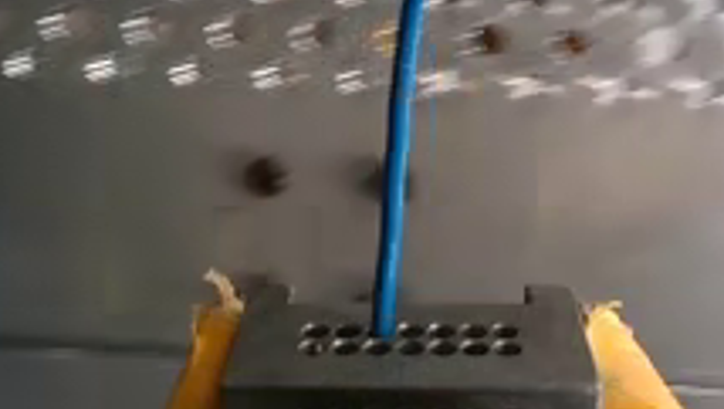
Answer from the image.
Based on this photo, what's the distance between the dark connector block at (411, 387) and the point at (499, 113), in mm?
About 139 millimeters.
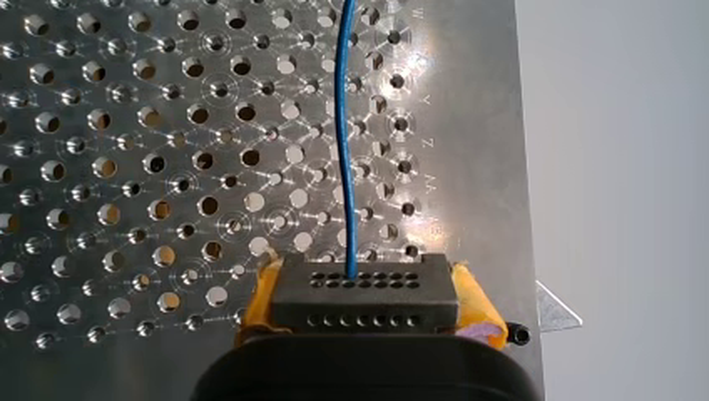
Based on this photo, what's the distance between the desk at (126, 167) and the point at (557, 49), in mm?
About 218 millimeters.
